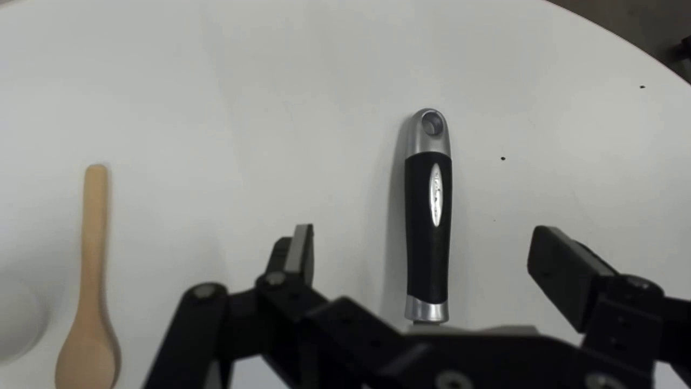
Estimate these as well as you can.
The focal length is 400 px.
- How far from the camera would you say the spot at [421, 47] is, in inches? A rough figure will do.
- 11 in
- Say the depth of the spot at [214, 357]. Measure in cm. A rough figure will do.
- 8 cm
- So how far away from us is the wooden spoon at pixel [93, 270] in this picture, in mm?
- 223 mm
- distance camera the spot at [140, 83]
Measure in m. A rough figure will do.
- 0.24 m
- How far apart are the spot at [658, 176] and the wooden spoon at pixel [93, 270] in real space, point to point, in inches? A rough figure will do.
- 15 in
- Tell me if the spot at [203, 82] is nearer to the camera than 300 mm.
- Yes
